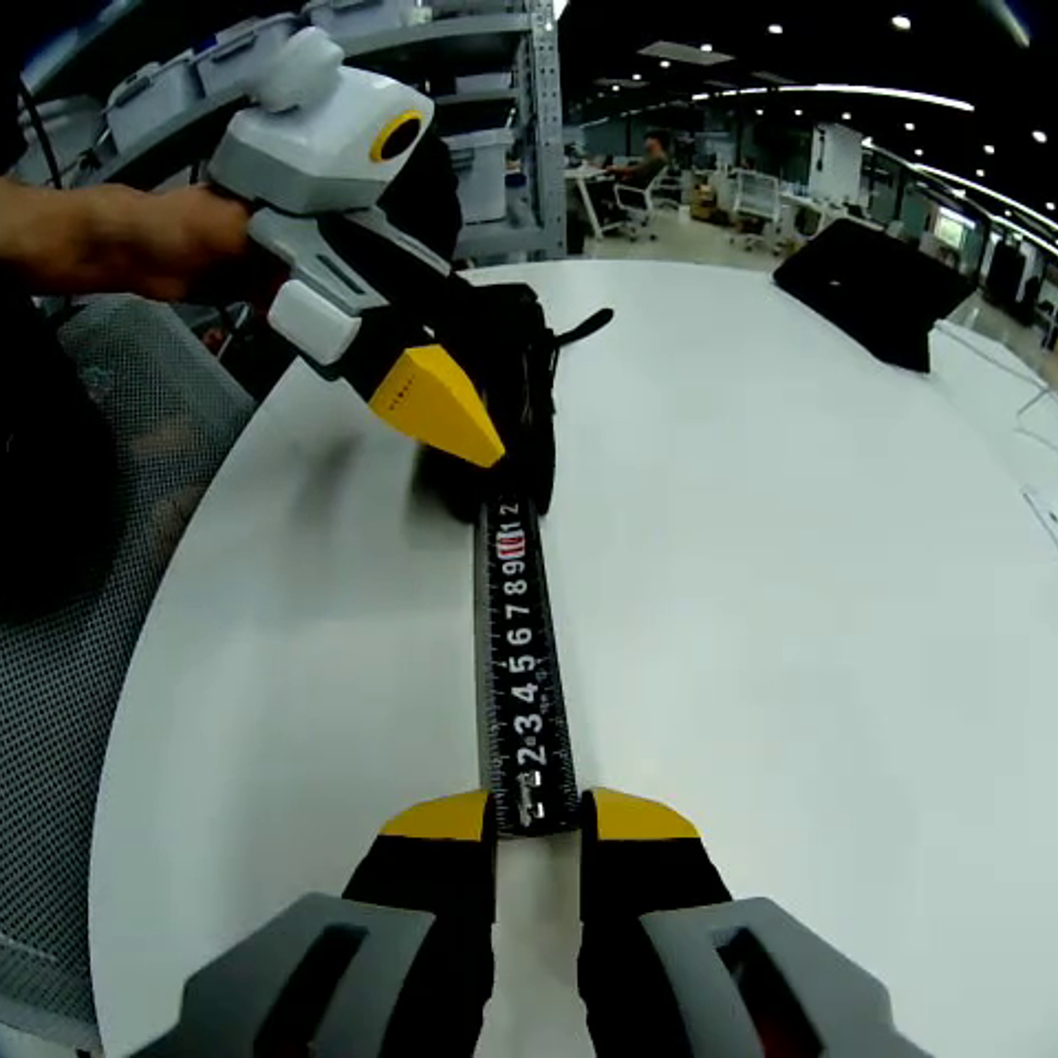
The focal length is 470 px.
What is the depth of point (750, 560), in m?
0.18
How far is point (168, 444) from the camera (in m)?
0.23
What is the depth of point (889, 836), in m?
0.11
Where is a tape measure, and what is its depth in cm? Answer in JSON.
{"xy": [527, 759], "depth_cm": 11.6}
